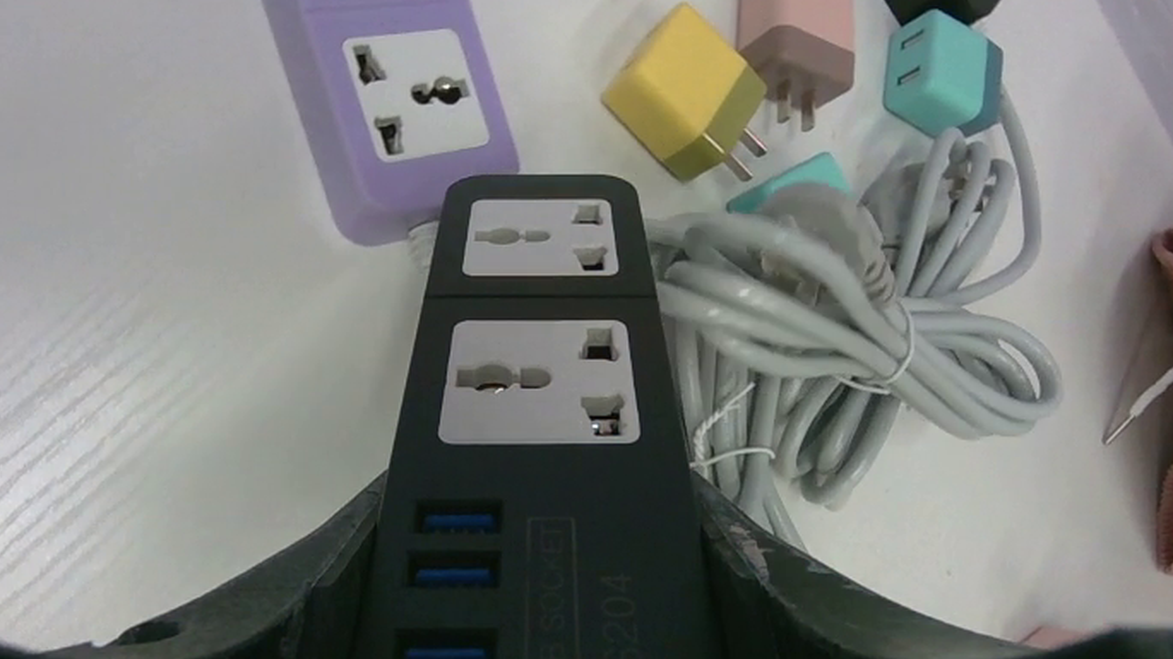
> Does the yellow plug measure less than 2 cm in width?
No
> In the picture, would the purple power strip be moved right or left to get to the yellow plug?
right
